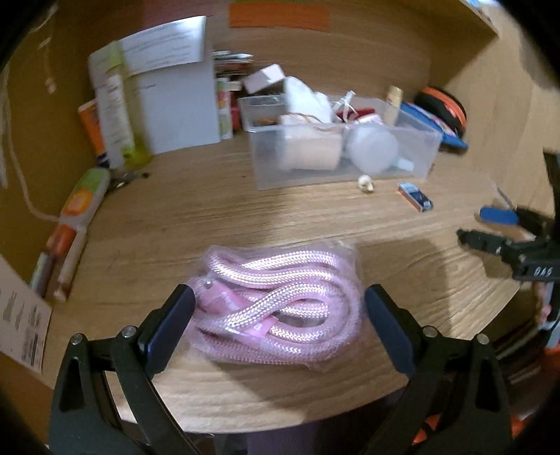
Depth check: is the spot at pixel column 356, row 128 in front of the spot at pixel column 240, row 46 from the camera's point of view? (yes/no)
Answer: yes
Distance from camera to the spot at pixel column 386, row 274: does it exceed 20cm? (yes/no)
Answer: no
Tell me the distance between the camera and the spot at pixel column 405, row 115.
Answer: 25.8cm
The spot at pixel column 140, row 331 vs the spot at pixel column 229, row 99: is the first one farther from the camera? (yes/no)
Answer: no
